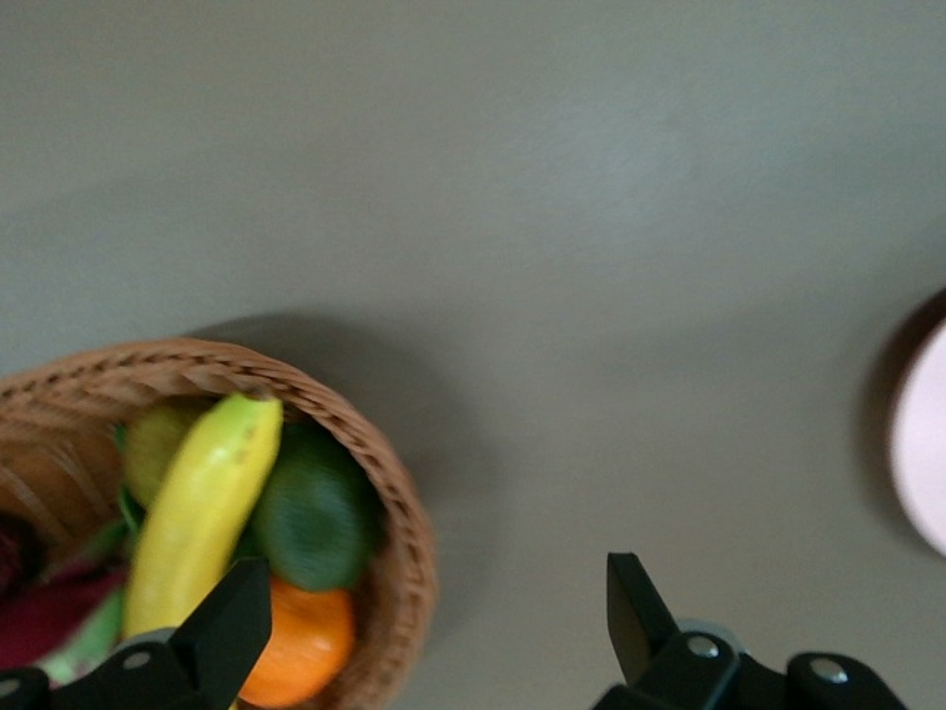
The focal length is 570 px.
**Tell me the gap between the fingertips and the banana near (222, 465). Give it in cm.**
13.4 centimetres

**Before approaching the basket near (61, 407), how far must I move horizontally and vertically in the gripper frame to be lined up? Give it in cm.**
left 19.7 centimetres, up 2.0 centimetres

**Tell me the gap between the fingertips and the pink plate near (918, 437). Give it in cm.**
32.6 centimetres

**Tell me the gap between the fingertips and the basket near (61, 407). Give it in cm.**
23.5 centimetres

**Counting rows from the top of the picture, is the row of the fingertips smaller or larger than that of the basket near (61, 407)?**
larger

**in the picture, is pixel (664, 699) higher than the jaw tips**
no

